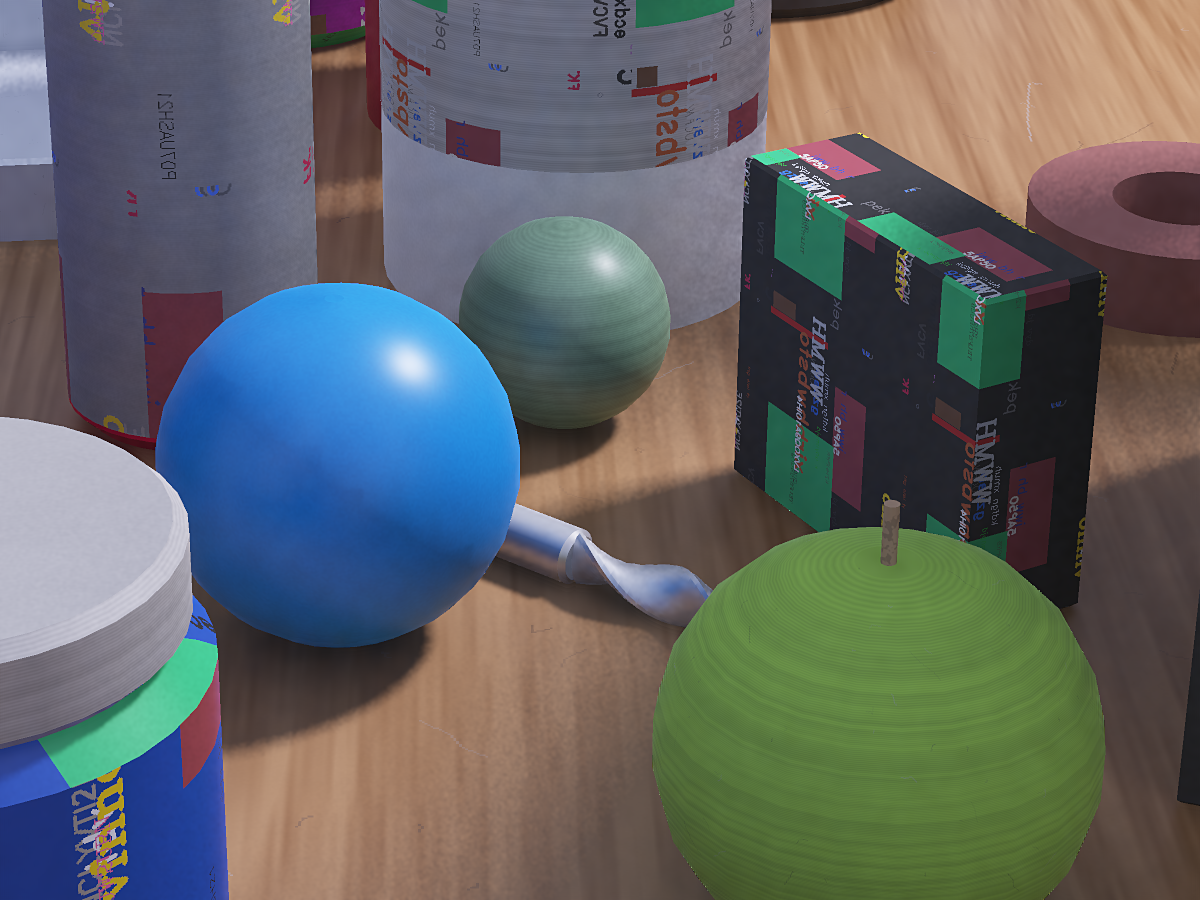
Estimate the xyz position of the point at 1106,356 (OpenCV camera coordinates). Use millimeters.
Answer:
(112, -21, 733)

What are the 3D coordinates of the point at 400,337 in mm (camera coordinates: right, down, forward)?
(-35, -20, 588)

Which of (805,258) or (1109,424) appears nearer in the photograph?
(805,258)

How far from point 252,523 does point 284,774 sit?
0.04m

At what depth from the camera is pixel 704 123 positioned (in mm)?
724

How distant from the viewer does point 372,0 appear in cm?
83.5

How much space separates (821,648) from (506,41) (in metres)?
0.24

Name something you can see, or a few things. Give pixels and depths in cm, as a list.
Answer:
- box (915, 358): 61.2 cm

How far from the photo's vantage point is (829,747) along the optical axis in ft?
1.62

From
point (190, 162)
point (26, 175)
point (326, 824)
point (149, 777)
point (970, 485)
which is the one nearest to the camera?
point (149, 777)

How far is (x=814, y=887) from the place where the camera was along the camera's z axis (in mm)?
499

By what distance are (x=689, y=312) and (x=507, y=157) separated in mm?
57

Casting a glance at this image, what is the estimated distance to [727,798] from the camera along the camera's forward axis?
501mm

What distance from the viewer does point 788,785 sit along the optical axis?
0.49 meters

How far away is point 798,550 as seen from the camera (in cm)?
51.9

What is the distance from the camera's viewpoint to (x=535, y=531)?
636mm

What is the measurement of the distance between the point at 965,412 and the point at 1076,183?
18.4 cm

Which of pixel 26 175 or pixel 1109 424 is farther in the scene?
pixel 26 175
